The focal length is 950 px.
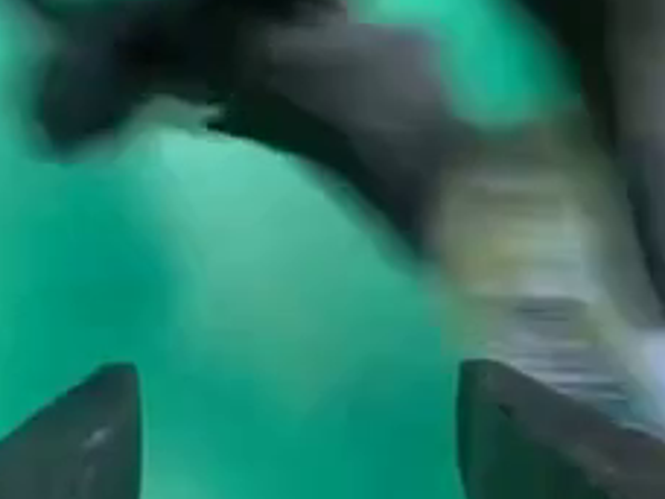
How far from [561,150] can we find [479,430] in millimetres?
86

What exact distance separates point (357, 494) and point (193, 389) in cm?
4.9

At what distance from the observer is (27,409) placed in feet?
0.742

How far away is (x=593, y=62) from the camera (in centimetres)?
16.2

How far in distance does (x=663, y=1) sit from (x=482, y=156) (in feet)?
0.154

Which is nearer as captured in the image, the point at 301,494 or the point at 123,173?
the point at 301,494

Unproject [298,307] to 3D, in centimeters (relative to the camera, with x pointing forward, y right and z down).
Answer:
(26.6, -1.0, 1.6)

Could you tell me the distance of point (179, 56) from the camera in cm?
18.7

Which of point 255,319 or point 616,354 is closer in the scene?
point 616,354

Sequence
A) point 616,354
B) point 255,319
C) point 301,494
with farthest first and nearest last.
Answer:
point 255,319
point 301,494
point 616,354

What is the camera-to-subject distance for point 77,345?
0.785ft

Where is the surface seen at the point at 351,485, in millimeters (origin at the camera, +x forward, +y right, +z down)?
(242, 4, 59)

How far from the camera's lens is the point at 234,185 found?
0.926ft

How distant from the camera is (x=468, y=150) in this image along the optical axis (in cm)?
19.4

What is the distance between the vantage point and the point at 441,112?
0.656 feet

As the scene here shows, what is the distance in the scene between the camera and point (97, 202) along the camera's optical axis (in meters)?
0.265

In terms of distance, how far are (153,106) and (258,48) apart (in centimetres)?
3.1

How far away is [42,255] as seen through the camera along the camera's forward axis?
250mm

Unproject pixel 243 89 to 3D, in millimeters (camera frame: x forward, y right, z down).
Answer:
(181, -18, -31)

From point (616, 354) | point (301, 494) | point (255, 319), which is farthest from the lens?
point (255, 319)

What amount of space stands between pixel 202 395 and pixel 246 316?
27 millimetres

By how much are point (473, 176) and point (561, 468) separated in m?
0.110
